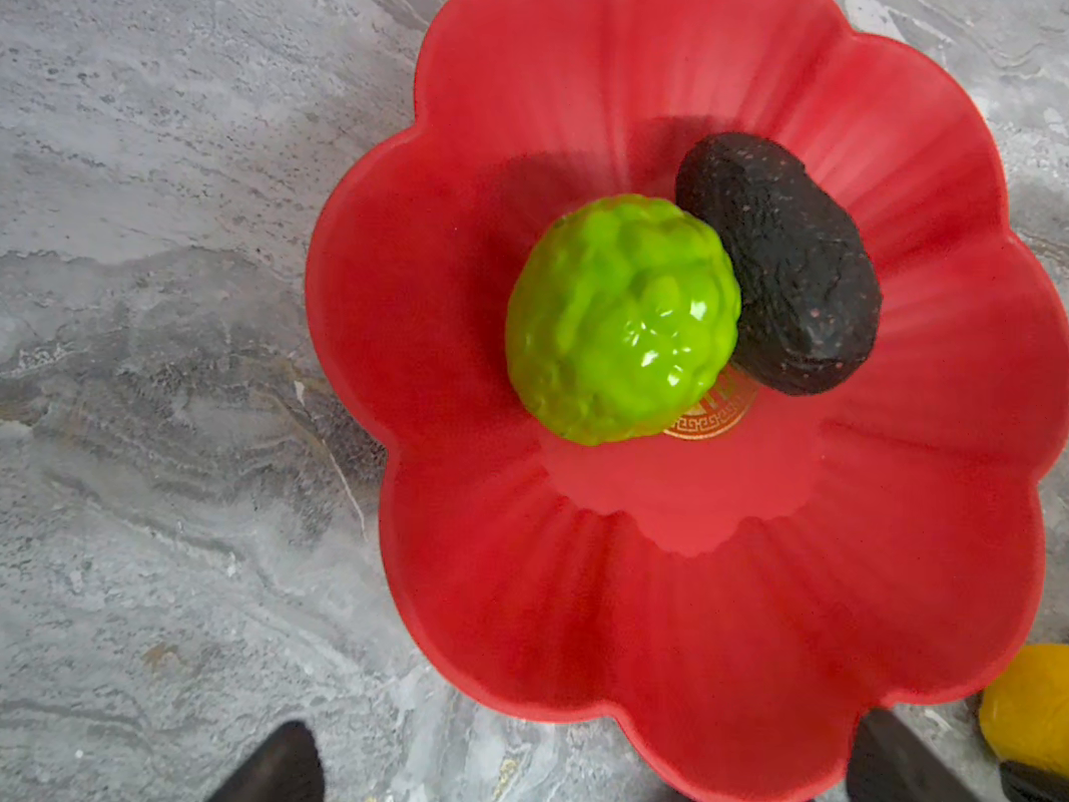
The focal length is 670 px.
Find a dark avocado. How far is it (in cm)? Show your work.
Pixel: (807, 280)
Opposite edges: (739, 134), (828, 389)
Size in the image = √((828 - 739)² + (389 - 134)²) = 270 px
Real size ≈ 8.5 cm
Distance from the camera = focal length × real size / size in the image = 670 × 8.5 / 270 = 21.1 cm
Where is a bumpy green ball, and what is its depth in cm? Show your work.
Pixel: (619, 334)
Opposite edges: (553, 431), (686, 214)
Size in the image = √((686 - 553)² + (431 - 214)²) = 255 px
Real size ≈ 6.8 cm
Distance from the camera = focal length × real size / size in the image = 670 × 6.8 / 255 = 17.9 cm
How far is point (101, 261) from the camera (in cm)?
20.7
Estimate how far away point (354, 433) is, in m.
0.217
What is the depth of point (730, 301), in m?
0.189
